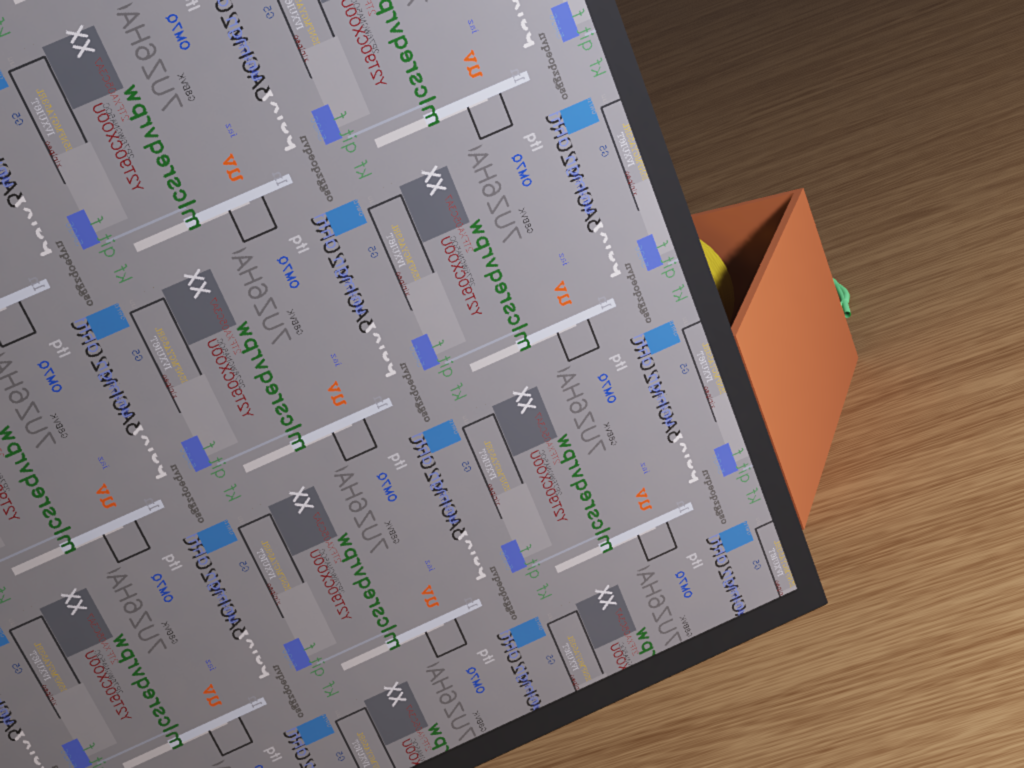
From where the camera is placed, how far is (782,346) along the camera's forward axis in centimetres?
91.8

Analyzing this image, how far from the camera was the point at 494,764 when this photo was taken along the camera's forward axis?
2.641ft

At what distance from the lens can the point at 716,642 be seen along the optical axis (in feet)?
1.919

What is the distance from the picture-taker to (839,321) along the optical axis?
1.033 meters

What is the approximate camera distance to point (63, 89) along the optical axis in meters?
0.481

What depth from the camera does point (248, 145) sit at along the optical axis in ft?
1.631

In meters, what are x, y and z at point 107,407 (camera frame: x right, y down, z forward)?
(-0.125, 0.007, 0.513)

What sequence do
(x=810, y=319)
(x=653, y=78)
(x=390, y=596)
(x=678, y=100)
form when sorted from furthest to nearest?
(x=653, y=78)
(x=678, y=100)
(x=810, y=319)
(x=390, y=596)

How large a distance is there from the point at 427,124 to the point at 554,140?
40 millimetres

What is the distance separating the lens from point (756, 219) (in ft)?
3.376

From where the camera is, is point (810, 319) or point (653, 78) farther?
point (653, 78)

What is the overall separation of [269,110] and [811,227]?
0.579 meters

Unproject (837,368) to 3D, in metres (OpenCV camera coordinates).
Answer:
(0.198, -0.009, 1.010)

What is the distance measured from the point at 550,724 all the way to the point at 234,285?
19.3 cm

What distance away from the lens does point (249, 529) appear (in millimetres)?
535

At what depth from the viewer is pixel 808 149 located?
1470 millimetres

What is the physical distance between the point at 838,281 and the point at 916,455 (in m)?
0.283

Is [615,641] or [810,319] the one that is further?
[810,319]

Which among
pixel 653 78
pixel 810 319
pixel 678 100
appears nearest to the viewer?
pixel 810 319

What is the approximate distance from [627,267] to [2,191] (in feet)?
0.636

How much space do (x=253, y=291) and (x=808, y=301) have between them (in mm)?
534

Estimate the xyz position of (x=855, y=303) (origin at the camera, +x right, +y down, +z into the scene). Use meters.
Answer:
(0.235, -0.055, 1.135)
